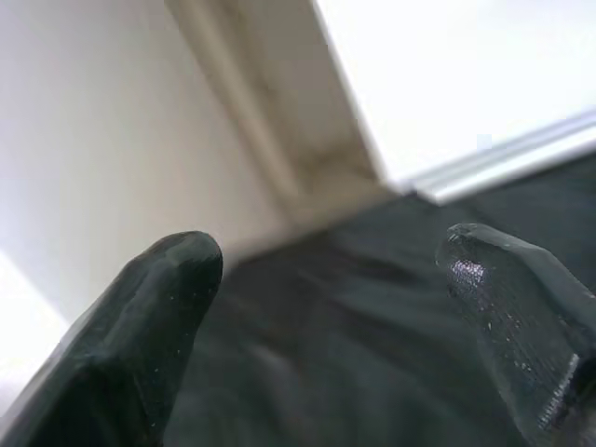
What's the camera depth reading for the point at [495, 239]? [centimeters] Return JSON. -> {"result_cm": 7.8}
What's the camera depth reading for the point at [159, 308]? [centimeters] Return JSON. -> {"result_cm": 6.7}
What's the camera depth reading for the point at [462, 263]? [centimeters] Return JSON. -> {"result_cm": 8.8}
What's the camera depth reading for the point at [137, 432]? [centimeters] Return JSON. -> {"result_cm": 6.2}
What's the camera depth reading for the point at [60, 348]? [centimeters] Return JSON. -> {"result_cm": 5.9}
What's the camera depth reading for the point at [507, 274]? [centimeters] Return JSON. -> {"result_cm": 7.2}
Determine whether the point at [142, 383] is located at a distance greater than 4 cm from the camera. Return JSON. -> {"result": true}
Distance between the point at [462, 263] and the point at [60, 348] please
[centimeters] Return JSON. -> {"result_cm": 8.1}
